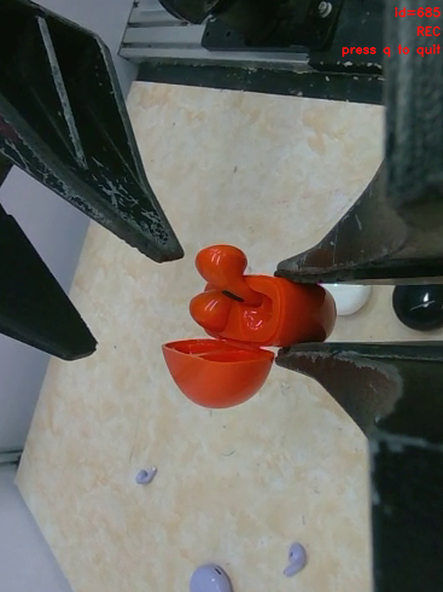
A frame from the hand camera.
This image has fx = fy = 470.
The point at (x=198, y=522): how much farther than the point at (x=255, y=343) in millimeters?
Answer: approximately 367 millimetres
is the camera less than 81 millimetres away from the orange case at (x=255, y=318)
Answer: no
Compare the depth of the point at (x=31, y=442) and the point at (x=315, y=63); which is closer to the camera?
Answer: the point at (x=315, y=63)
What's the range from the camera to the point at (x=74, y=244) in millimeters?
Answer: approximately 793 millimetres
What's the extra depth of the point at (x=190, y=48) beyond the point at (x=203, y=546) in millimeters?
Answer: approximately 126 millimetres
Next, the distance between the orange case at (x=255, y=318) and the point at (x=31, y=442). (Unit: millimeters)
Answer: approximately 782 millimetres
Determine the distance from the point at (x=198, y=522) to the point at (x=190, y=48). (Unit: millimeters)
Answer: approximately 575 millimetres
